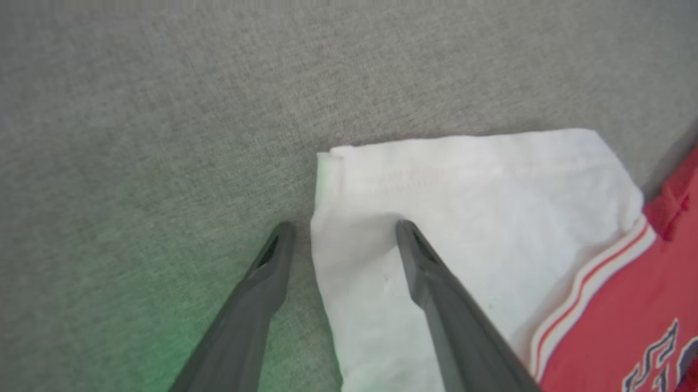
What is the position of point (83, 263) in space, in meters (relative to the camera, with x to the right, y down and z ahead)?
(-0.095, 0.028, 0.092)

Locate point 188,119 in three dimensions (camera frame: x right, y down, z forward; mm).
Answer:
(-63, -26, 105)

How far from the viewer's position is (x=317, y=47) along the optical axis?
12.3 cm

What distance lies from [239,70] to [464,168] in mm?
107

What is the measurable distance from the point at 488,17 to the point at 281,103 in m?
0.129

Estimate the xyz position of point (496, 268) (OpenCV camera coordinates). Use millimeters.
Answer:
(72, 40, 129)

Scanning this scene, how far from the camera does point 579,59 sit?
0.567 ft

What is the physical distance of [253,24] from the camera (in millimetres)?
116

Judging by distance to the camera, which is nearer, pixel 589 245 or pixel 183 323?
pixel 183 323

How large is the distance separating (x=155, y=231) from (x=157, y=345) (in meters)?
0.043

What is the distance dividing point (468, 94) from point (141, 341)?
0.613ft

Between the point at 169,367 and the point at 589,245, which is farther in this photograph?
the point at 589,245

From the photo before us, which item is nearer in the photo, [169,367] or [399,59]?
[169,367]

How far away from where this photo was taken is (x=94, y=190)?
0.095 m

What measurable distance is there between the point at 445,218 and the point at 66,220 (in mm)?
147

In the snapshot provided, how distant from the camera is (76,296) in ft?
0.299

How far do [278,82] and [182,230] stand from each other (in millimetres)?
72

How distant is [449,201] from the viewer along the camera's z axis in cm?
12.2

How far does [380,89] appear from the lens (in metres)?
0.132

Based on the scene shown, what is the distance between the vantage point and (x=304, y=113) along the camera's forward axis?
119mm

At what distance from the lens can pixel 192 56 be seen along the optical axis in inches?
4.21
